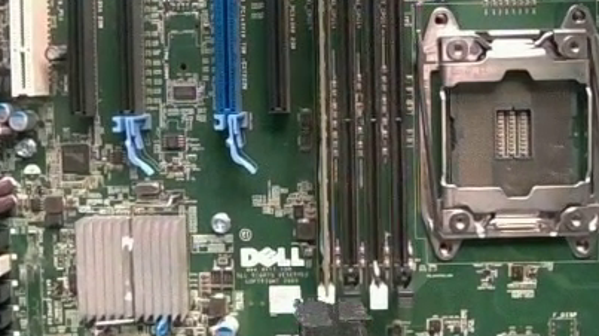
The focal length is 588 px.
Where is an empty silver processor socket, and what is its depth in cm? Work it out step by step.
Location: (510, 129)
Edge pixels: (512, 30), (515, 239)
Size in pixels = √((515 - 512)² + (239 - 30)²) = 209 px
Real size ≈ 8.6 cm
Depth = focal length × real size / size in pixels = 588 × 8.6 / 209 = 24.2 cm
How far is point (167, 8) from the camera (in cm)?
24.9
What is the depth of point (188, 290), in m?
0.248
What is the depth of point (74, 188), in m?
0.252
